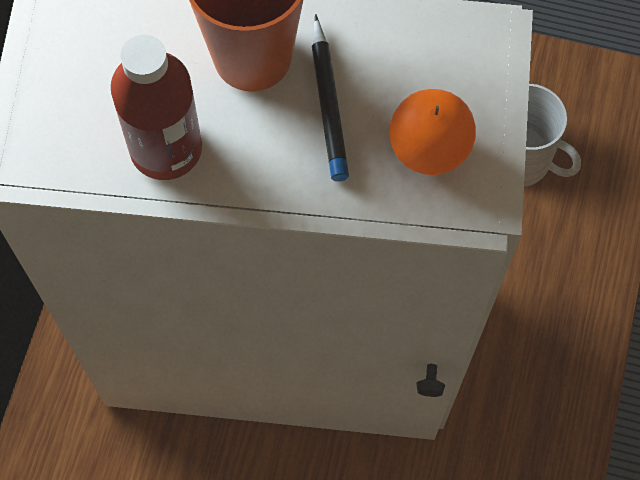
is point (x=285, y=348) closer than 90 cm to the camera -> Nope
Find the distance between the marker at (x=329, y=105) and the bottle at (x=156, y=109). Give it in cm. -> The Euclidean distance from the marker at (x=329, y=105) to the bottle at (x=156, y=109) measures 15.8 cm.
What's the range from the camera to the bottle at (x=156, y=109) (cm)? -> The z-distance from the camera to the bottle at (x=156, y=109) is 87.8 cm.
What's the range from the camera to the marker at (x=329, y=105) (cm)? -> The depth at the marker at (x=329, y=105) is 98.3 cm.
